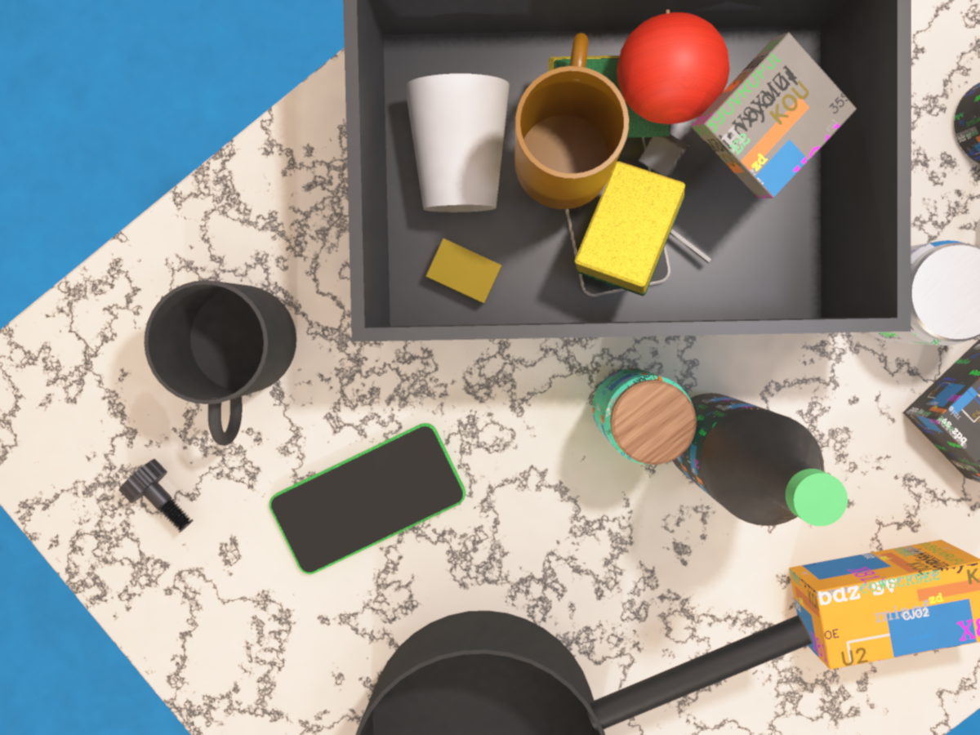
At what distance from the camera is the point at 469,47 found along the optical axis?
2.832ft

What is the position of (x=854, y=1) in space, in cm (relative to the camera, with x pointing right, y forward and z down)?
(27.3, 77.7, -27.4)

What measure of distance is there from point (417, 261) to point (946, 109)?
18.06 inches

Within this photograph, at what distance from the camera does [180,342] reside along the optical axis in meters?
0.849

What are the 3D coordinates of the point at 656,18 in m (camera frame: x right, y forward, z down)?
(0.116, 0.723, -0.243)

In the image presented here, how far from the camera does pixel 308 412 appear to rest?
34.72 inches

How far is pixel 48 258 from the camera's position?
156.7cm

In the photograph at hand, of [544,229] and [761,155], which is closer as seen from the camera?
[761,155]

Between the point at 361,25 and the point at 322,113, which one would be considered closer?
the point at 361,25

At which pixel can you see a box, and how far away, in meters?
(889, 603), 0.807 meters

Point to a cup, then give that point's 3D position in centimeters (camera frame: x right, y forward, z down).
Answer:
(458, 139), at (-2.4, 79.1, -17.4)

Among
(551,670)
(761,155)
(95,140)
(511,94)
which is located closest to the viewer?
(761,155)

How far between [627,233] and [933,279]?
222mm

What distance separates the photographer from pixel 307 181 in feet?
2.863

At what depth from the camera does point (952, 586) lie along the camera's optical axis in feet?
2.645

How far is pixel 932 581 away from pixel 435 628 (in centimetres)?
39.5

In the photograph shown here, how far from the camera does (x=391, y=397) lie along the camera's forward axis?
2.889 ft

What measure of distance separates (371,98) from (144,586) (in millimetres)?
455

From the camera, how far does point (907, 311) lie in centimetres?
70.5
